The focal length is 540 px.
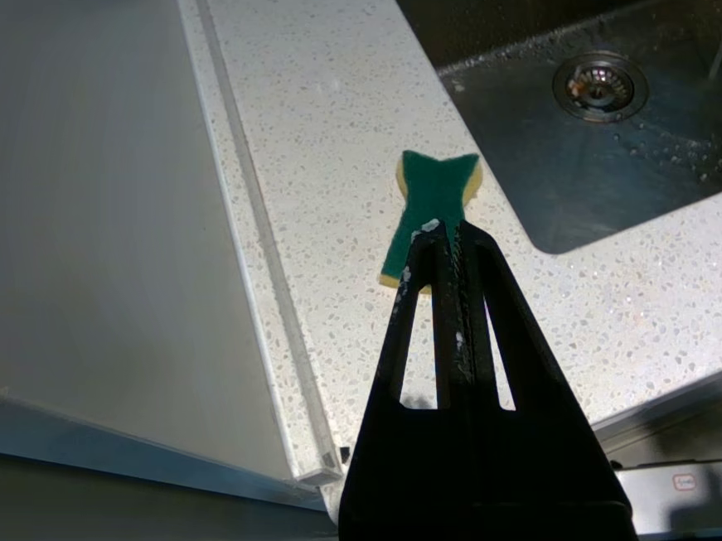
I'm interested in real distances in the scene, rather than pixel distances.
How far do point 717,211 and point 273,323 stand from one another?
28.2 centimetres

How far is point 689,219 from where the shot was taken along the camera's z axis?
0.32 metres

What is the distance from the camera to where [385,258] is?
0.34 meters

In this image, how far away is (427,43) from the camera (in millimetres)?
678

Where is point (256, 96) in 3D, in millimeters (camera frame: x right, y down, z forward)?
(-82, -137, 432)

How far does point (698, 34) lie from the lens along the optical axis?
26.52 inches

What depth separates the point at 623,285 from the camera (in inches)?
12.28

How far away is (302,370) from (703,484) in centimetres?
82.4

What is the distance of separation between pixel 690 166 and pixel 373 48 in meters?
0.41

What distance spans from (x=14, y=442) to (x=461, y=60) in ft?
2.31

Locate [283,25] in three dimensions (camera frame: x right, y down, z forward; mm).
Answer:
(-66, -211, 468)

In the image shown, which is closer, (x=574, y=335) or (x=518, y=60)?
(x=574, y=335)

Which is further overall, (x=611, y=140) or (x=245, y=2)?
(x=611, y=140)

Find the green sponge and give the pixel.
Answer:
(433, 194)

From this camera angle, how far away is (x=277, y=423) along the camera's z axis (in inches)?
10.21

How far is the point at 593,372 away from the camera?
291 mm

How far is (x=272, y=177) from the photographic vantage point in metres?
0.39

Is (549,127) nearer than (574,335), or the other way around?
(574,335)
